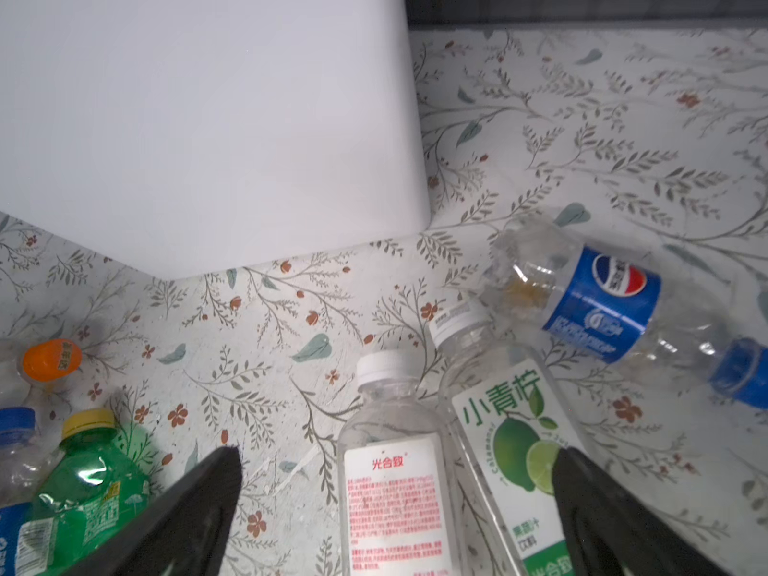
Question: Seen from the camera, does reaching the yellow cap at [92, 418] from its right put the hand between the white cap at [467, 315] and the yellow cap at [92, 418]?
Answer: Yes.

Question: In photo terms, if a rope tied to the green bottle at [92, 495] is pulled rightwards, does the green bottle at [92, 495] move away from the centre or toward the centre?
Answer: Toward the centre.

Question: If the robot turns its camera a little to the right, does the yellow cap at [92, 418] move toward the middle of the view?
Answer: No.

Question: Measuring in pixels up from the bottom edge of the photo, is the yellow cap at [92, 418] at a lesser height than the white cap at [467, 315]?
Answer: Yes.

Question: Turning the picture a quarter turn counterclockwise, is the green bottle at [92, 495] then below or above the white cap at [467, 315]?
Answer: Below.

